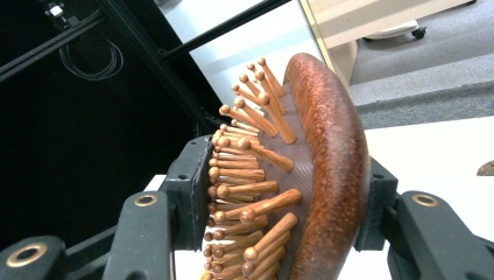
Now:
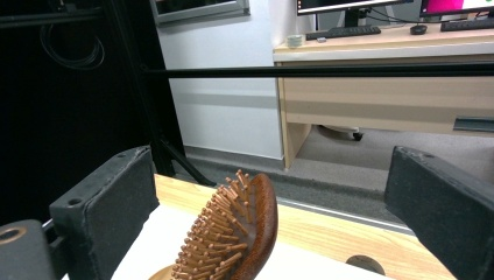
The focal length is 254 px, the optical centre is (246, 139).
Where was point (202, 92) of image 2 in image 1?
[227, 55]
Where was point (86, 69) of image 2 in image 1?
[113, 75]
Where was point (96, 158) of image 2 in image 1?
[156, 154]
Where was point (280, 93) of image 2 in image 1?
[309, 19]
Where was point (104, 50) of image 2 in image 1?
[120, 51]
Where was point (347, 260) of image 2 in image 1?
[478, 172]
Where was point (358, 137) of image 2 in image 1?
[419, 33]
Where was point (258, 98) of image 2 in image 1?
[286, 35]
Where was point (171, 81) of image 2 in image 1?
[193, 54]
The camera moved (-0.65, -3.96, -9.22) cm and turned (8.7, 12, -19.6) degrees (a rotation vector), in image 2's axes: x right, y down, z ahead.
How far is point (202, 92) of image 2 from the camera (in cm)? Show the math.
In image 1: (227, 55)
Lens distortion: small
With the camera's turn undone = (227, 55) rotated by (-8.7, -12, 19.6) degrees = (198, 83)
Parallax in y = 83 − 92 = -9 px, too small to triangulate
Depth ≈ 163.0 cm
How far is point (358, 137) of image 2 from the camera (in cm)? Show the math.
In image 1: (419, 33)
Lens distortion: small
With the camera's turn undone = (419, 33) rotated by (-8.7, -12, 19.6) degrees = (362, 130)
Parallax in y = 130 − 137 = -7 px, too small to triangulate
Depth ≈ 179.9 cm
